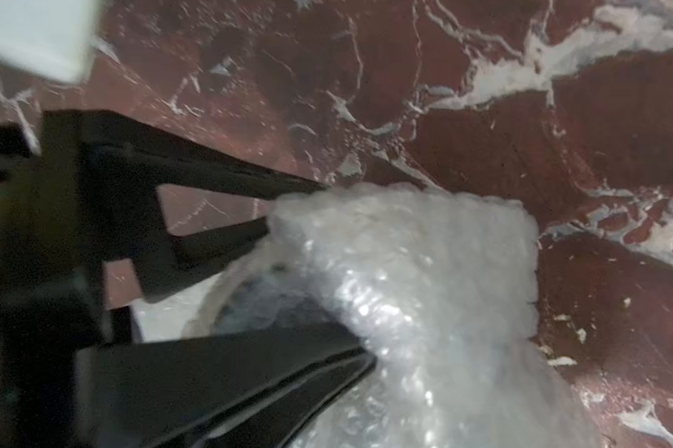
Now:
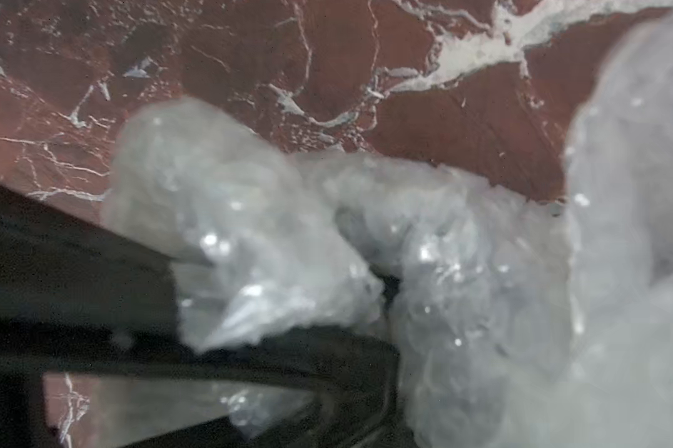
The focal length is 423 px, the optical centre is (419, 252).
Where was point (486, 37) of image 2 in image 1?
[518, 64]
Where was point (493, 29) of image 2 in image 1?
[525, 57]
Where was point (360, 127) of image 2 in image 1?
[402, 137]
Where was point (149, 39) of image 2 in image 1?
[229, 40]
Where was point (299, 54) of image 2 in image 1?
[352, 66]
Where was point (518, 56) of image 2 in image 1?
[546, 85]
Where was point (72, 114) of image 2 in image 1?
[171, 102]
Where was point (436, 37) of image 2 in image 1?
[472, 60]
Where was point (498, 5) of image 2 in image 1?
[531, 34]
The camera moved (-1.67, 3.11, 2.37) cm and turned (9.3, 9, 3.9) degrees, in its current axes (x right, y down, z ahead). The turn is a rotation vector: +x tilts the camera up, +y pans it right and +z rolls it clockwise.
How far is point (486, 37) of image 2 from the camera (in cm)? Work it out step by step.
Same point in image 1: (518, 64)
Lens distortion: small, but non-square pixels can throw off triangulation
Depth by eye ≈ 15.4 cm
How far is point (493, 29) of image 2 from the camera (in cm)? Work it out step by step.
Same point in image 1: (525, 57)
Lens distortion: small, but non-square pixels can throw off triangulation
Depth by eye ≈ 15.3 cm
